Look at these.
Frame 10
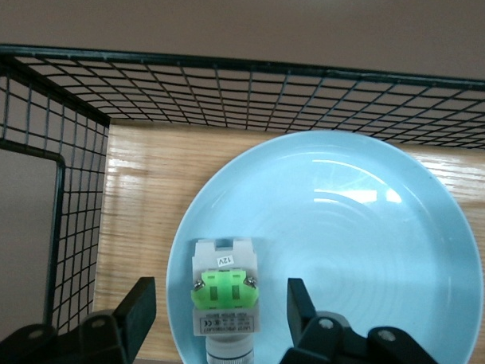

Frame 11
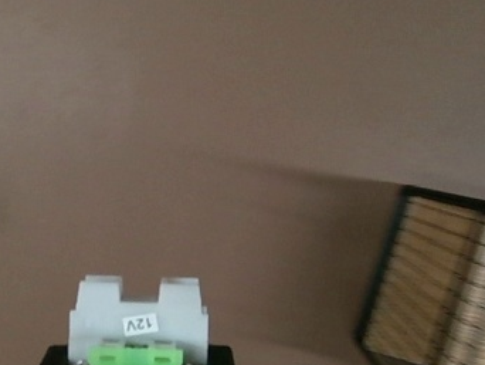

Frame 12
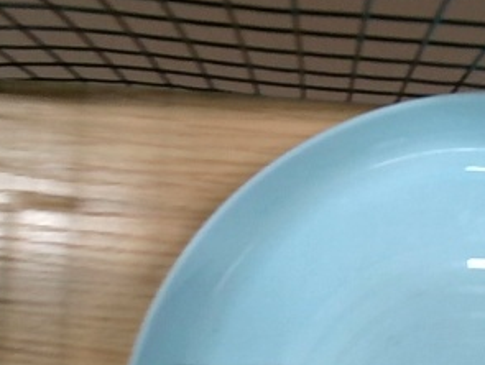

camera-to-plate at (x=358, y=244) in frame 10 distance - 0.197m.
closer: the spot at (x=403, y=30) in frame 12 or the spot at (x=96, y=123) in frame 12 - The spot at (x=403, y=30) in frame 12.
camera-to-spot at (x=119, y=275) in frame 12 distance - 0.178m.
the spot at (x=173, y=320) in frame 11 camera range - 0.151m.
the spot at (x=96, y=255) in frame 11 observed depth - 0.533m.
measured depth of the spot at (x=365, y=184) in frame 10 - 0.197m.
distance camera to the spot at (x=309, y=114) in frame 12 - 0.179m.
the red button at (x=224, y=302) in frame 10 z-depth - 0.167m.
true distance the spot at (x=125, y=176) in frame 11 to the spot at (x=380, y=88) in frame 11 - 0.255m.
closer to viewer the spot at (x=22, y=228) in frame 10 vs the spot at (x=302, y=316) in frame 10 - The spot at (x=302, y=316) in frame 10.
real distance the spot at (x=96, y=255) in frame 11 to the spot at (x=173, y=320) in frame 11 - 0.403m.
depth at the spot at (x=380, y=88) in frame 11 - 0.533m.
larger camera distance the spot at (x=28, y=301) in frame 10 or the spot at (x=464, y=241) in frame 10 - The spot at (x=28, y=301) in frame 10.
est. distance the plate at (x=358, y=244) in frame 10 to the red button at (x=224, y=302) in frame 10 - 0.093m.
